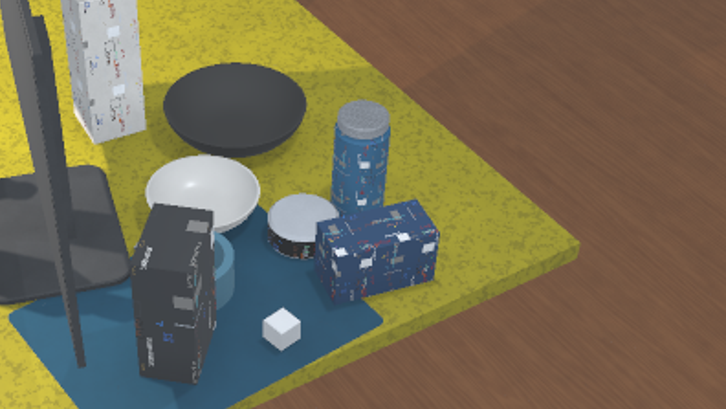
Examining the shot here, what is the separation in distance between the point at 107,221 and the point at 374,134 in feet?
1.105

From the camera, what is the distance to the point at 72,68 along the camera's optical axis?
1.560m

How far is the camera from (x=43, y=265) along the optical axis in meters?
1.385

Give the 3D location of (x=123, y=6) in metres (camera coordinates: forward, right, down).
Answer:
(1.476, -0.288, -0.239)

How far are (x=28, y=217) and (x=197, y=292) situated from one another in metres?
0.342

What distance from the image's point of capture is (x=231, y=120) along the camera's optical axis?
1626 mm

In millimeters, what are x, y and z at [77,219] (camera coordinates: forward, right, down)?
(1449, -342, 17)

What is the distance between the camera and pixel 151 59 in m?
1.730

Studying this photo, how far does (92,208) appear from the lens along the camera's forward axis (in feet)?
4.809

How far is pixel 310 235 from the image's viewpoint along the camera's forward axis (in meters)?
1.414

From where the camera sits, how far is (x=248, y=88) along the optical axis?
1651 mm

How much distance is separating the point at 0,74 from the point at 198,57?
0.910 feet

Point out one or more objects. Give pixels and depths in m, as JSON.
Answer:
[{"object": "monitor", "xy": [15, 198], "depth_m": 1.470}, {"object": "bowl", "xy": [208, 187], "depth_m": 1.513}, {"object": "box", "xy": [376, 252], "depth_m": 1.351}, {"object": "jar", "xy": [360, 156], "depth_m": 1.408}]

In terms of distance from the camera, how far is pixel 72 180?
1.503 meters
